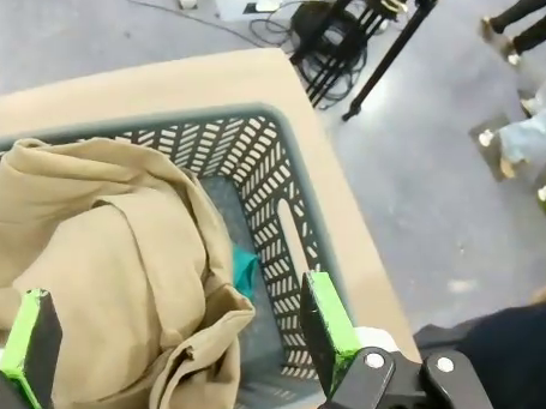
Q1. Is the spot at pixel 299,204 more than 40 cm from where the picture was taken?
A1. No.

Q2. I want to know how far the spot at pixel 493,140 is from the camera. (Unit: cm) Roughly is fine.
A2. 192

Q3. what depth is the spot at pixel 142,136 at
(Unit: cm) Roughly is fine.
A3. 31

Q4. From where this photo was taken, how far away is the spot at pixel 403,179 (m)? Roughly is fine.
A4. 1.67

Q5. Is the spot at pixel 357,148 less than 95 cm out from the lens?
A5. No.

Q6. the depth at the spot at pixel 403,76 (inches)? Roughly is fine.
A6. 75

